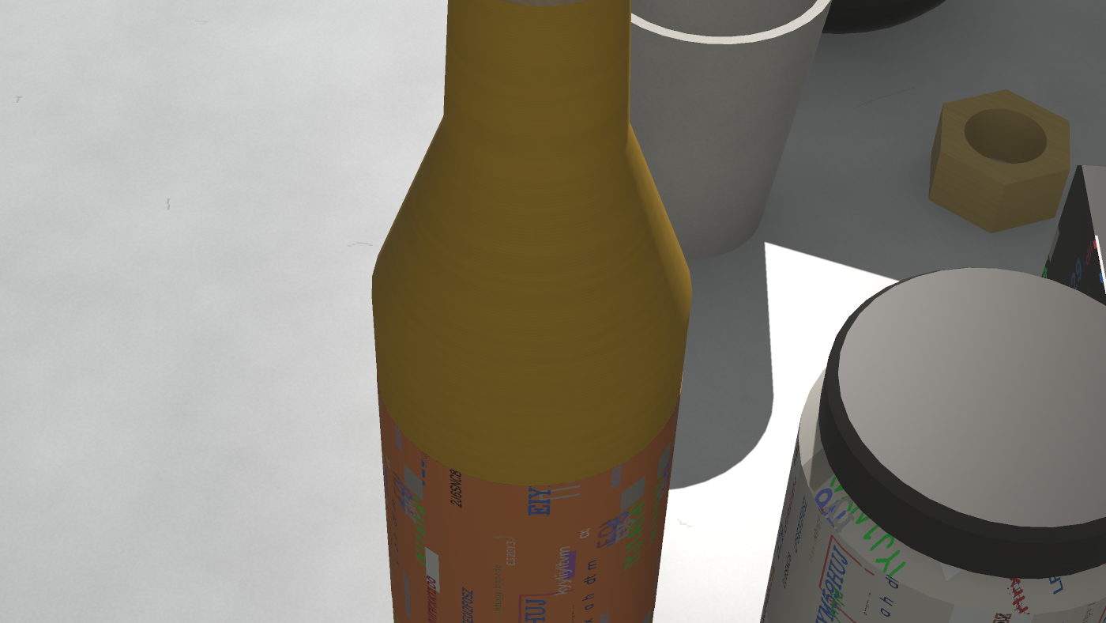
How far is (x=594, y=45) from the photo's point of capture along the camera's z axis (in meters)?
0.283

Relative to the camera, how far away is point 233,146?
568 millimetres

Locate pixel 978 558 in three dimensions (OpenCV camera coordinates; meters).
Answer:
(0.076, 0.044, 0.325)

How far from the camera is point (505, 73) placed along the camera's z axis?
0.285 meters

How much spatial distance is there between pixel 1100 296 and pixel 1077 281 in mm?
22

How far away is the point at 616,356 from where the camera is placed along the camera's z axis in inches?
12.59

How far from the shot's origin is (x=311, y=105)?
0.582m

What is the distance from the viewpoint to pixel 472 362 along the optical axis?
317 mm

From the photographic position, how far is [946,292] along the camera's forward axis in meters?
0.358

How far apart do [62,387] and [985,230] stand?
0.275 metres

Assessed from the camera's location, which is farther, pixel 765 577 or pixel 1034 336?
pixel 765 577

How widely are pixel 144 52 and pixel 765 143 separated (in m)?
0.218

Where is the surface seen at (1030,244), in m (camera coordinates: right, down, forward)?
(0.144, -0.020, 0.547)

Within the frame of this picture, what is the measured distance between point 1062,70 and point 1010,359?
0.284m

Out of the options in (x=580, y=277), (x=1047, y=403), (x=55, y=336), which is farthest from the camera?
(x=55, y=336)

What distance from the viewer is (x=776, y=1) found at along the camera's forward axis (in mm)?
521

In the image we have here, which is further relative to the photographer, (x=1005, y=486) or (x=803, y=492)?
(x=803, y=492)

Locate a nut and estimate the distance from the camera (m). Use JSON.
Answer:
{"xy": [1005, 140], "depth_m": 0.567}
